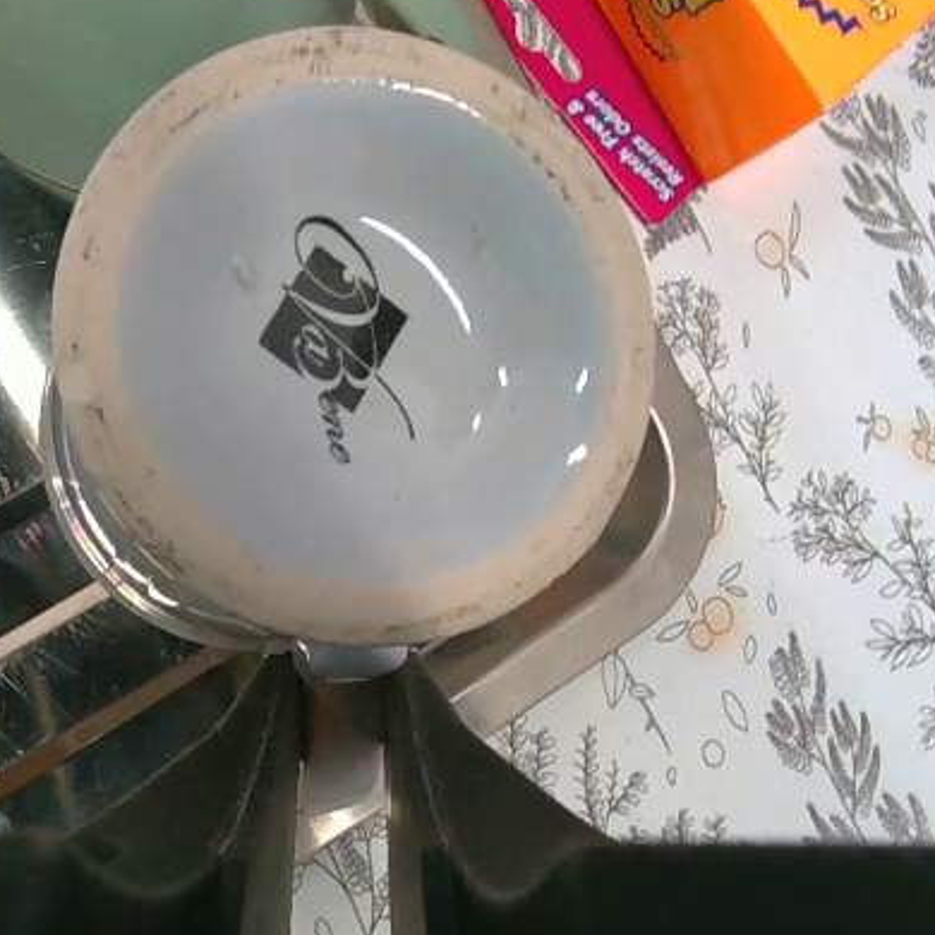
> How much does the wrist need to advance for the fingertips to be even with the green mug? Tell me briefly.
Something like 4.3 inches.
> How far must I translate sideways so my jaws align with the green mug? Tell me briefly.
2.4 inches left, roughly.
